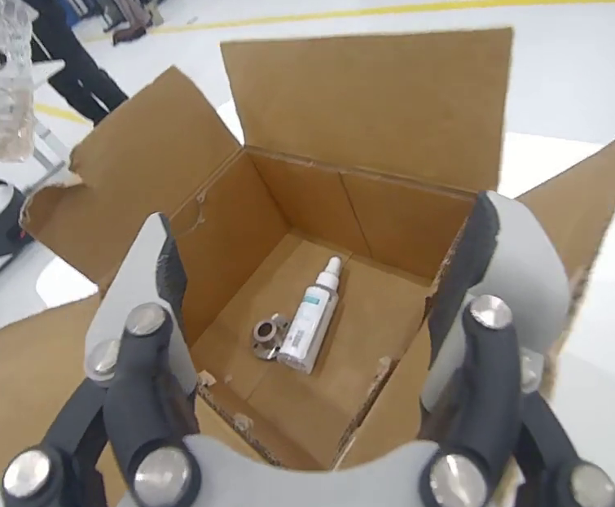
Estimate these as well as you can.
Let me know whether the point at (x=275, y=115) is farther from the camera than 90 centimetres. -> no
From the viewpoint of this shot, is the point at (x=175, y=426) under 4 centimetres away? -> no
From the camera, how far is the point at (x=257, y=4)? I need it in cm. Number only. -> 326.4
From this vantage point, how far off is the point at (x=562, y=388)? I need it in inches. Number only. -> 13.5
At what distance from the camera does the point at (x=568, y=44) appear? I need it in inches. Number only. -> 60.5
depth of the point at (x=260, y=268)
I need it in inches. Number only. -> 22.0
